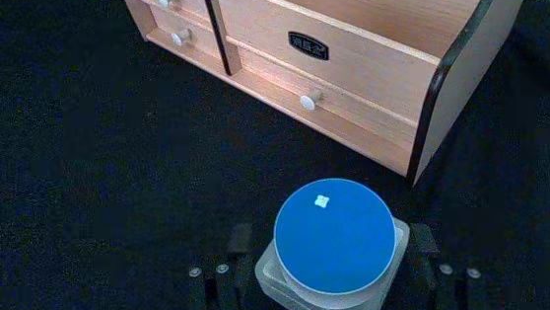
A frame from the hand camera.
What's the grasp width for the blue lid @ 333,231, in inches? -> Maybe 1.9 in.
